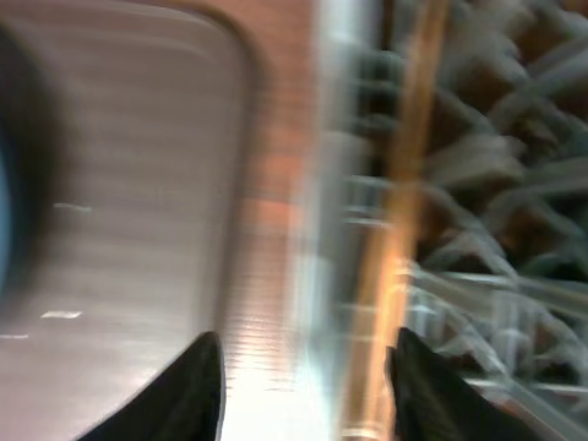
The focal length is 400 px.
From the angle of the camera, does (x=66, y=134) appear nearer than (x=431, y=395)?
No

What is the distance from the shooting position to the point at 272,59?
0.739 feet

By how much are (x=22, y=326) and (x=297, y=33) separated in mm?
226

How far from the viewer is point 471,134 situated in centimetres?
21.4

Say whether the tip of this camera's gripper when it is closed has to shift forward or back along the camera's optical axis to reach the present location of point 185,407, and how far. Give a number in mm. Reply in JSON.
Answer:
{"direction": "back", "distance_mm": 29}

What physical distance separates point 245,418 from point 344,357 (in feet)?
0.220

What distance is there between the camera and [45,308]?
22.3cm

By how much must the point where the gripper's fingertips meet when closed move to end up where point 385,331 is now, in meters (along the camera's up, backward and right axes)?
(-0.024, -0.114, 0.047)

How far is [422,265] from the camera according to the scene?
0.210 meters

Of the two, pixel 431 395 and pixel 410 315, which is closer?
pixel 431 395

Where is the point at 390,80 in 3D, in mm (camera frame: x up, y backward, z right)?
(76, -213, 52)

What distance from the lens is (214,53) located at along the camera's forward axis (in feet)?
0.725

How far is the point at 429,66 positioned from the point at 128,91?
6.57 inches

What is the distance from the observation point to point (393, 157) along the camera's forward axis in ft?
0.699

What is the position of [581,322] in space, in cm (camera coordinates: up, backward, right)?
(-5.5, -21.0, 15.4)

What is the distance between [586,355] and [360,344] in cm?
12.2

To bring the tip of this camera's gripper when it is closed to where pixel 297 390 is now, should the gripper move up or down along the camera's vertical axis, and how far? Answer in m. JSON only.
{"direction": "down", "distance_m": 0.061}

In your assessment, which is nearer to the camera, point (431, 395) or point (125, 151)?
point (431, 395)

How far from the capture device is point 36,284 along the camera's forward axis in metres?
0.223

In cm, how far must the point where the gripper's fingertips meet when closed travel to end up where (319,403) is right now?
13.5

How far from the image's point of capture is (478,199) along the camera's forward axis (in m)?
0.214

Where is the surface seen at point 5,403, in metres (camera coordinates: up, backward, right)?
(-0.102, -0.223, -0.161)

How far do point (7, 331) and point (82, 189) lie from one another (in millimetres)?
90

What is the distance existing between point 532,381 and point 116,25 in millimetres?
300

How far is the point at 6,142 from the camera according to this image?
0.730ft
